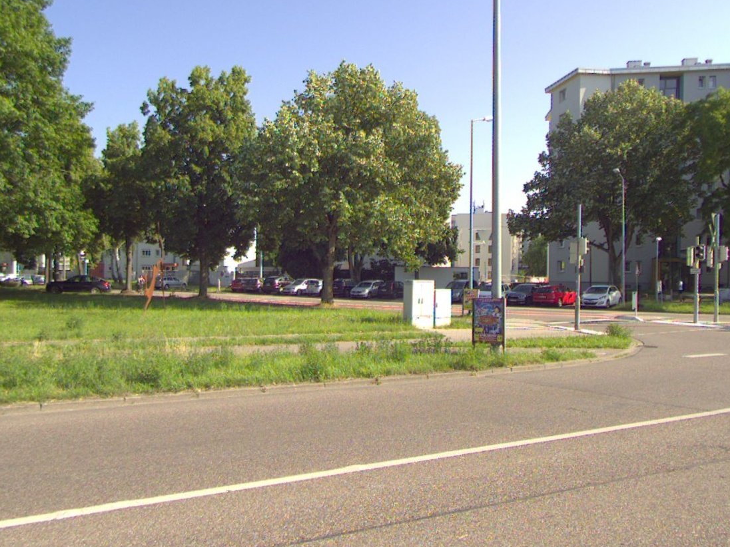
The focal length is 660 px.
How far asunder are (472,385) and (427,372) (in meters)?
1.39

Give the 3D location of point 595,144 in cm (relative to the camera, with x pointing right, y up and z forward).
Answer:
(1998, 1086, 5957)

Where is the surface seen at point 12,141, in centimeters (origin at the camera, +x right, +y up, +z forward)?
(-1987, 717, 3520)

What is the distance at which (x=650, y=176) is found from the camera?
5449 centimetres

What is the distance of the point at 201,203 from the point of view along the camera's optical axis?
121 ft

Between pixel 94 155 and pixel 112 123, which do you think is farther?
pixel 94 155

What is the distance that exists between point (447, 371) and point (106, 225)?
38168mm

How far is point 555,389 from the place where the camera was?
9.39m

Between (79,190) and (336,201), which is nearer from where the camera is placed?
(336,201)

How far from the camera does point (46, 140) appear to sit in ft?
120

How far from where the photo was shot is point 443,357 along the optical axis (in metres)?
11.8

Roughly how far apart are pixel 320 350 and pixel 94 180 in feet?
119

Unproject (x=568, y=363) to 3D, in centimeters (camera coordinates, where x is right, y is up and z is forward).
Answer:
(371, -159, 1252)

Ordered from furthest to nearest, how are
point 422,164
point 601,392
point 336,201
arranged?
point 422,164 → point 336,201 → point 601,392

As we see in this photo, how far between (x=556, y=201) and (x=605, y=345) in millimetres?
47221

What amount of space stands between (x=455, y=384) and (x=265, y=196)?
68.7 ft

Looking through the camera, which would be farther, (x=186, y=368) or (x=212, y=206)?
(x=212, y=206)

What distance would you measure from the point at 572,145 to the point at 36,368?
5176 centimetres

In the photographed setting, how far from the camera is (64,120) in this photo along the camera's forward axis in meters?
38.3

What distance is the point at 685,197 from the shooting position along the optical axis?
62.4m

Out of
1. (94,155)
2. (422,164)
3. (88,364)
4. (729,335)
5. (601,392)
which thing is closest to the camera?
(88,364)

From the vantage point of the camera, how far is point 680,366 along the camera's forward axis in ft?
40.5

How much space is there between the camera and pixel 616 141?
53.6 meters
